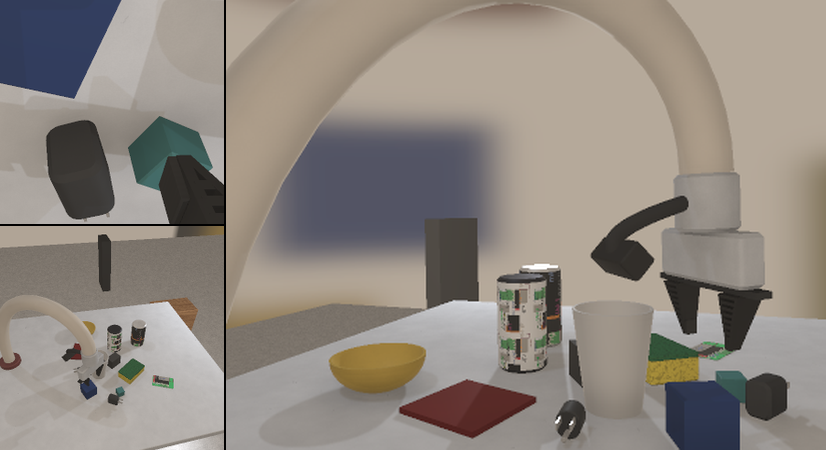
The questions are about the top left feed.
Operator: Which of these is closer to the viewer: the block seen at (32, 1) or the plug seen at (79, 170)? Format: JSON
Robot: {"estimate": "block"}
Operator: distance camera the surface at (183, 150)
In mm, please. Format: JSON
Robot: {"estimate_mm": 216}
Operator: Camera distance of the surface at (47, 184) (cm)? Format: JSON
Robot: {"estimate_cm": 25.3}
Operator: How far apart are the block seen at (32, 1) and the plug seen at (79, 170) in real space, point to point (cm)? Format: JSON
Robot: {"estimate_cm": 9.4}
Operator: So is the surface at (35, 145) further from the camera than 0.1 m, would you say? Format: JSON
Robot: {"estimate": true}
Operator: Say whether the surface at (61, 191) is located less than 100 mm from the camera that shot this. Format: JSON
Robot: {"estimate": false}
